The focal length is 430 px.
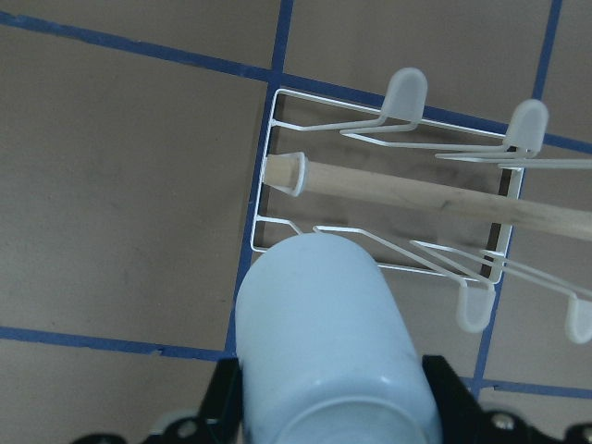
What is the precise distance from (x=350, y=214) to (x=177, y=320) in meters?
0.172

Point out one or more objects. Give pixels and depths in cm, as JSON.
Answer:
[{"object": "cup", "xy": [324, 334], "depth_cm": 12.8}]

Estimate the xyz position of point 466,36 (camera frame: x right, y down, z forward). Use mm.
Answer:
(143, -158, 369)

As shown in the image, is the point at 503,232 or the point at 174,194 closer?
the point at 174,194

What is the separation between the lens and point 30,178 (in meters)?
0.327

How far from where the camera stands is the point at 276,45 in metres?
0.345

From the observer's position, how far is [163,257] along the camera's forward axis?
1.149 feet

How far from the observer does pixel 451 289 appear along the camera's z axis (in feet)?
1.294

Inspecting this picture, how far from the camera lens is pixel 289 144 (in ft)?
1.165

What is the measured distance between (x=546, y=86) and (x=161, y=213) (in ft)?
1.170

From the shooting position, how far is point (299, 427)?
0.376 feet

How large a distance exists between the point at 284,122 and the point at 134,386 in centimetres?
25.4

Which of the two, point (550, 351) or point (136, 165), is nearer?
point (136, 165)

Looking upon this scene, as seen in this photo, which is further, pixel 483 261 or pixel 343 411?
pixel 483 261

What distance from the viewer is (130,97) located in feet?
1.090

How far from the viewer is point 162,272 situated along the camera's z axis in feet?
1.153

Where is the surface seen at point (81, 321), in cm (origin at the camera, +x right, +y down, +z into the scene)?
(-17.8, 8.3, 34.6)

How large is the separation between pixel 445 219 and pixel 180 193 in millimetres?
232
